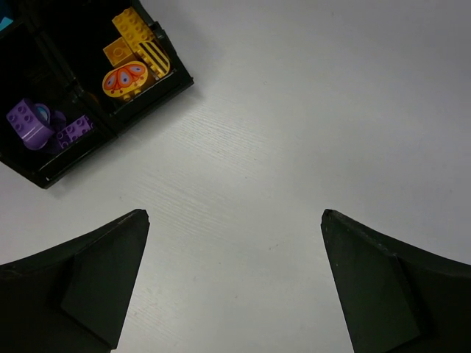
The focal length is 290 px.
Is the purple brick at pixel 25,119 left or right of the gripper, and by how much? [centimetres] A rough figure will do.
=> left 26 centimeters
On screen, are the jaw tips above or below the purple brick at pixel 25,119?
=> below
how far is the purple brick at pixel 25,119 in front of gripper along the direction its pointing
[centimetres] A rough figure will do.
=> approximately 20 centimeters
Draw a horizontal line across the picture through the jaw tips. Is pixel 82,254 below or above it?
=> below
